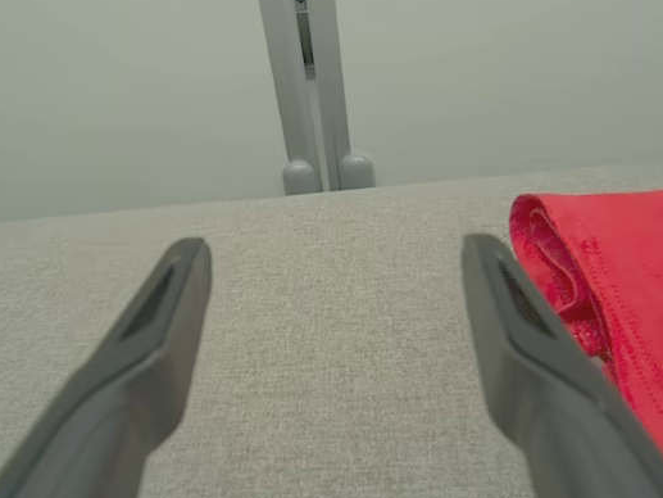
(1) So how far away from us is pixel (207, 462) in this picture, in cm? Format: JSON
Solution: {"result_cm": 26.2}
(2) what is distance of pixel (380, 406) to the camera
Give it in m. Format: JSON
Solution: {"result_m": 0.276}
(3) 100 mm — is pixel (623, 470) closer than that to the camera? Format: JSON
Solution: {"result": true}
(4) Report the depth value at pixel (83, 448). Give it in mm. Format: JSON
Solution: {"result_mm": 72}
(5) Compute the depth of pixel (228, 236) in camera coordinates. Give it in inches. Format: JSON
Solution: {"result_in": 16.1}
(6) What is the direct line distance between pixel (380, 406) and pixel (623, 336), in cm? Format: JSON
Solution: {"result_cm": 10.0}
